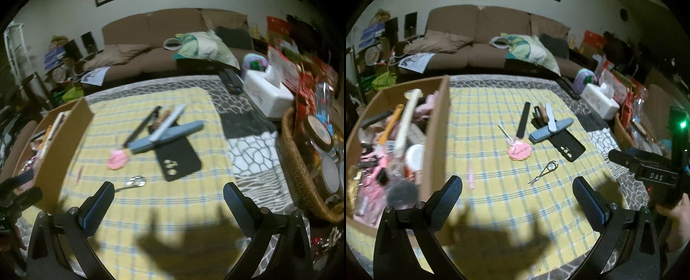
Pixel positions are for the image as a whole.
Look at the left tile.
the white tissue box located at (267, 92) depth from viewpoint (centimetres)	25.9
the phone case located at (178, 159) depth from viewpoint (centimetres)	26.3
how much farther the remote located at (231, 81) is than the scissors located at (133, 183) (centimetres)	17.7
